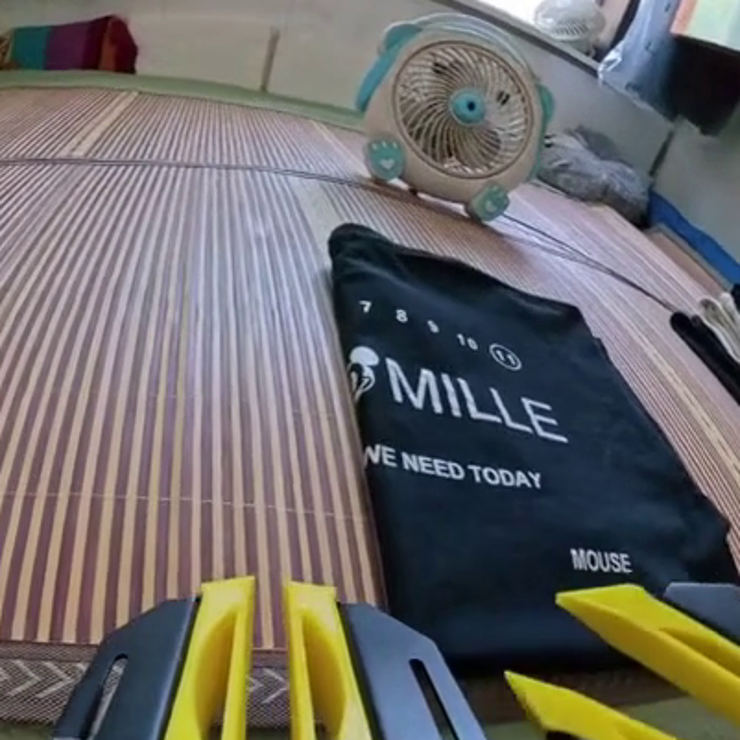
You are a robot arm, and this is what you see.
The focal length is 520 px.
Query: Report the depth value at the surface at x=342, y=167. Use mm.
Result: 1042
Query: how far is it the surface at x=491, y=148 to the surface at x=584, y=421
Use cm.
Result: 72.3
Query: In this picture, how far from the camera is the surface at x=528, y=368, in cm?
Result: 53.7
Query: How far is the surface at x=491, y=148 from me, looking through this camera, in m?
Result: 1.040
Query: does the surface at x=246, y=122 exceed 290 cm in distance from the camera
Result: No.
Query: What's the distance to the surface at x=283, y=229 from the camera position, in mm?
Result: 644
